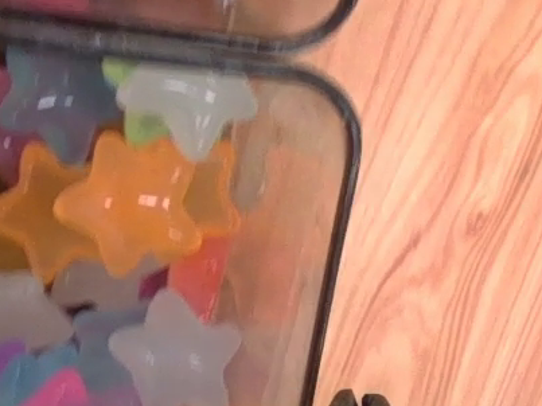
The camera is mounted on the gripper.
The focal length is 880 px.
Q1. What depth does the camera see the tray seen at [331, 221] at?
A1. about 17.3 centimetres

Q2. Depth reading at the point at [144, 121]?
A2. about 13.8 centimetres

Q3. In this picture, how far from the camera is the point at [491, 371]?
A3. about 19.4 centimetres

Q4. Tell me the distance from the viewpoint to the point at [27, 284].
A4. about 14.4 centimetres

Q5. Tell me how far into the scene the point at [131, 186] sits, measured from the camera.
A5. about 14.0 centimetres

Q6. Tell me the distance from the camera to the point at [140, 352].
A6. about 13.9 centimetres

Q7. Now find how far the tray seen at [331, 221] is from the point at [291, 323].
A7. about 2.3 centimetres

